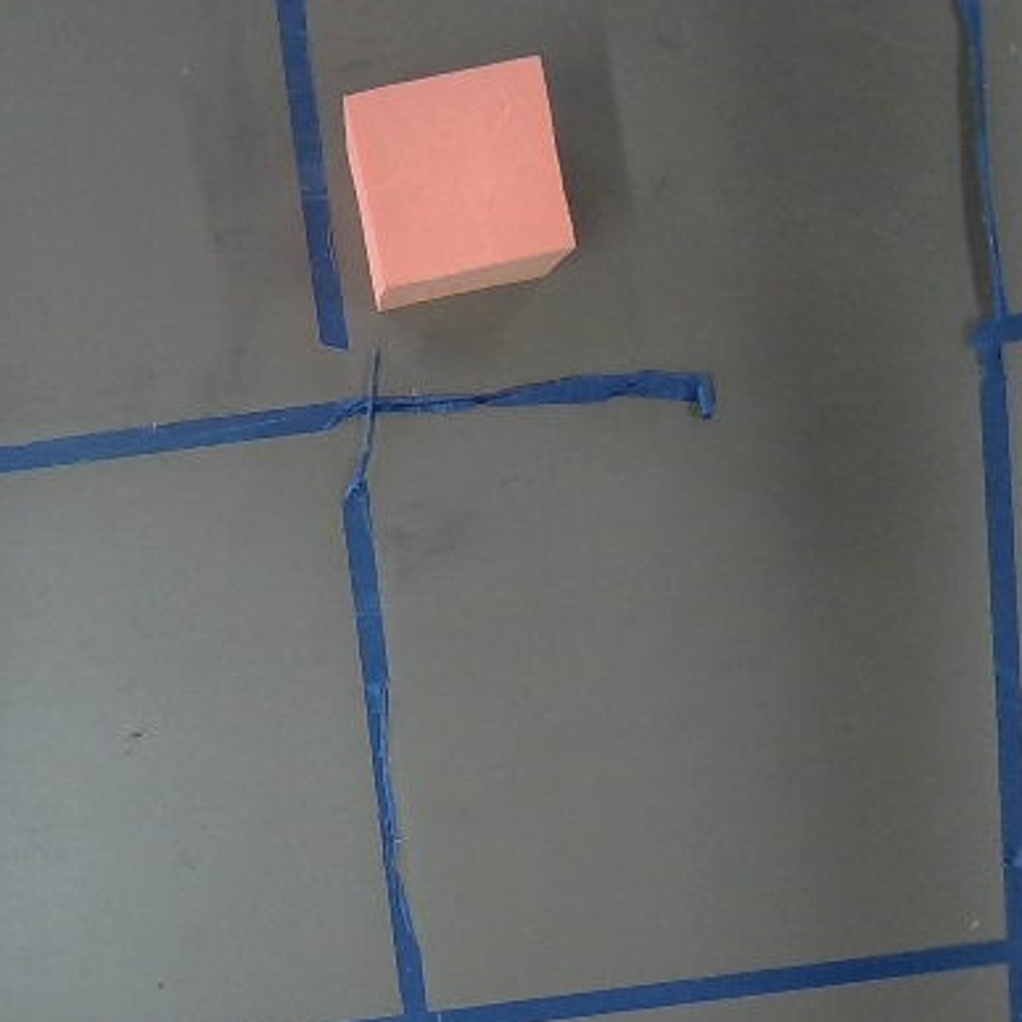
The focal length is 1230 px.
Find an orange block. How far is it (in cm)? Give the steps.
Pixel: (450, 151)
Endpoints: (361, 202), (557, 163)
Size in the image = √((557 − 361)² + (202 − 163)²) = 200 px
Real size ≈ 6.1 cm
Depth = focal length × real size / size in the image = 1230 × 6.1 / 200 = 37.5 cm
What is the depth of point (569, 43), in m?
0.426
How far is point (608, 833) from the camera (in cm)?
46.6
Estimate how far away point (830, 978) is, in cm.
47.5
